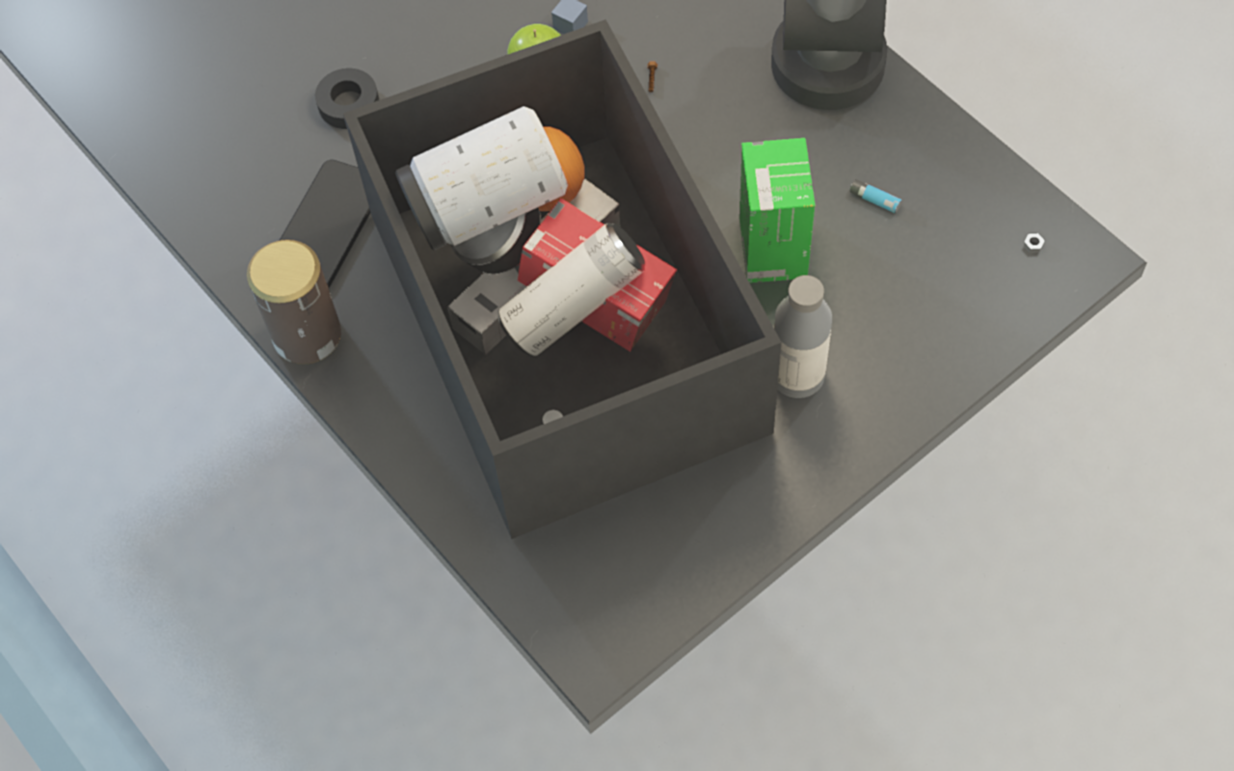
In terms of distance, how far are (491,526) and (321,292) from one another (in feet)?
0.86

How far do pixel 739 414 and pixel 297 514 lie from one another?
103.6cm

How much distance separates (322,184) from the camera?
182.1cm

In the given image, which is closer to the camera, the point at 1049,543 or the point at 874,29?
the point at 874,29

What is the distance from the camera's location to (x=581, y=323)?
1739 mm

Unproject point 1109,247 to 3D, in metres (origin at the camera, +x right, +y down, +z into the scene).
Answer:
(0.475, -0.134, 1.761)

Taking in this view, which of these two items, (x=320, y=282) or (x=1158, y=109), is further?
(x=1158, y=109)

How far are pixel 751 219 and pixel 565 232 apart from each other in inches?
6.75

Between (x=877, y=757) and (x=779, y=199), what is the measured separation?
36.33 inches

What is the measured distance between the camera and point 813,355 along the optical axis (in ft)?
5.34

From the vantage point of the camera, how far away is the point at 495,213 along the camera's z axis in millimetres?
1603

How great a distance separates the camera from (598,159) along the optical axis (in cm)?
182.9

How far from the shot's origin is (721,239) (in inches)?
62.23

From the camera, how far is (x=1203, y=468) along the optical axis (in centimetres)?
246.6

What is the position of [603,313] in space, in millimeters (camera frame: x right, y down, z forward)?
(-12, -64, 1634)

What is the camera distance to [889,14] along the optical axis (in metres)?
2.85

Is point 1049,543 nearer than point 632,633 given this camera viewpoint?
No
